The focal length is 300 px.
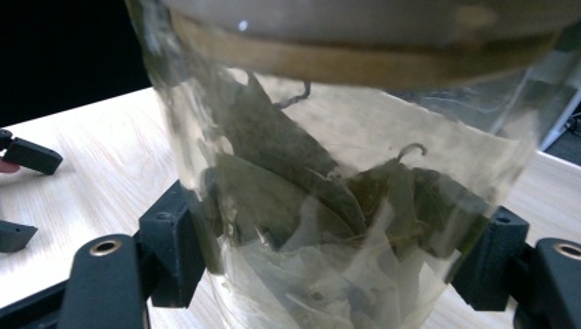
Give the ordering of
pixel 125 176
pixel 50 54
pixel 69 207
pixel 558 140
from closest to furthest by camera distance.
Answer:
pixel 69 207
pixel 125 176
pixel 50 54
pixel 558 140

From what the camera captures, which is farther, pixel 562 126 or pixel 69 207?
pixel 562 126

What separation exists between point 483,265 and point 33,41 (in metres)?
1.179

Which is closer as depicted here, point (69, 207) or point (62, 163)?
point (69, 207)

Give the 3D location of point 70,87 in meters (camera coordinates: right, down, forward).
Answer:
(-0.723, -0.254, 0.974)

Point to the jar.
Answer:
(343, 206)

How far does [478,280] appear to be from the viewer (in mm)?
74

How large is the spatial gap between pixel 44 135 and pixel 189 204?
388 millimetres

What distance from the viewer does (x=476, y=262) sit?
0.074 metres

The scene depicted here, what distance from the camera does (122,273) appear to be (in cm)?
5.9

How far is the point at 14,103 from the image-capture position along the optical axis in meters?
0.919

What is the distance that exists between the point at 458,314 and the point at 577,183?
0.744ft

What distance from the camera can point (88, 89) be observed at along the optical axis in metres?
1.006

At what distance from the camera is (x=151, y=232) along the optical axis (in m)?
0.071

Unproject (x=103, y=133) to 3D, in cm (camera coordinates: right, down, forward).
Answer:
(-22.7, -3.7, 36.0)

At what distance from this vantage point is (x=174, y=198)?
82 mm

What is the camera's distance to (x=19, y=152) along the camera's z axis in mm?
275

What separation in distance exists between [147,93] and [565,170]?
0.537m
